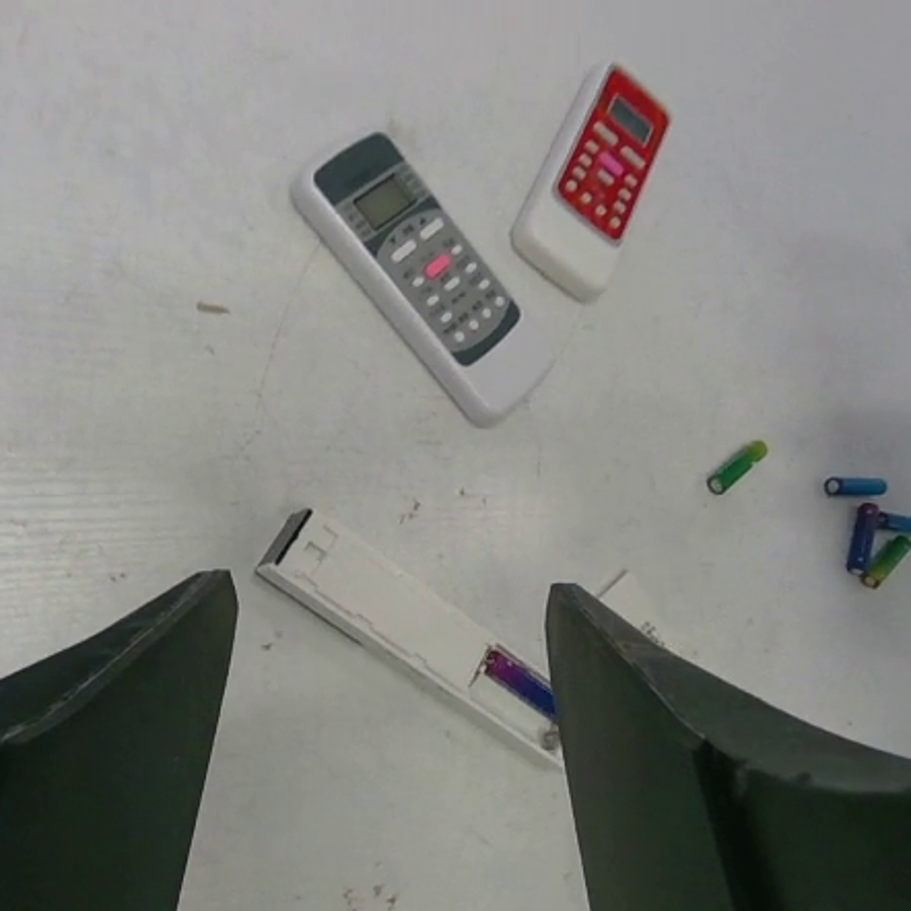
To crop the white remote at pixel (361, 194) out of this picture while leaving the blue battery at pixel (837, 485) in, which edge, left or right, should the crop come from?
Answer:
Left.
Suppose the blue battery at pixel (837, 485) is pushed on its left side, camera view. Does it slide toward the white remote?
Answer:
No.
